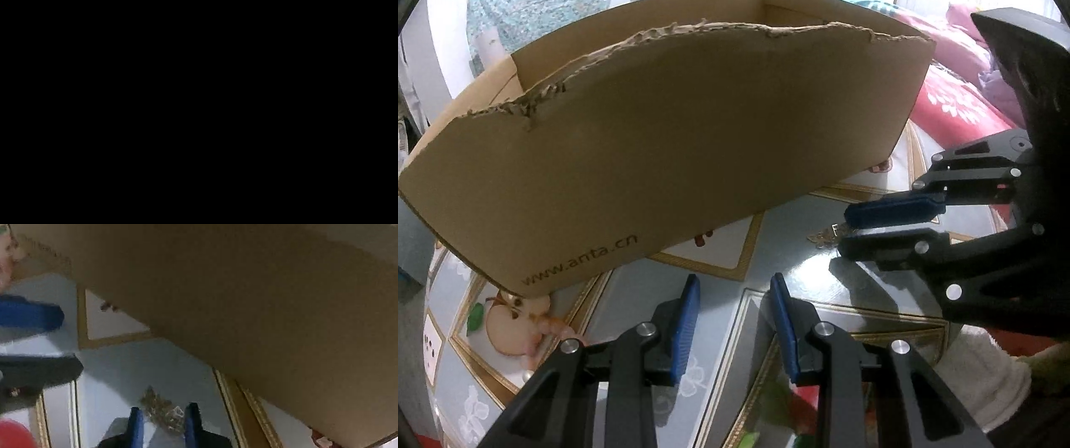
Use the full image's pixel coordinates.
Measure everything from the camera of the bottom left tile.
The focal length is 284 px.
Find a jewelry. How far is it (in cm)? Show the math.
Location: (163, 409)
Endpoints: (155, 425), (171, 402)
Apparent span = sqrt((171 - 155)^2 + (425 - 402)^2) = 28 px
Real span ≈ 1.4 cm
Depth = focal length * real span / apparent span = 284 * 1.4 / 28 = 14.2 cm
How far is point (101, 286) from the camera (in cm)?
16.8
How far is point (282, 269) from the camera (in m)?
0.08
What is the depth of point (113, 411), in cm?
13.8
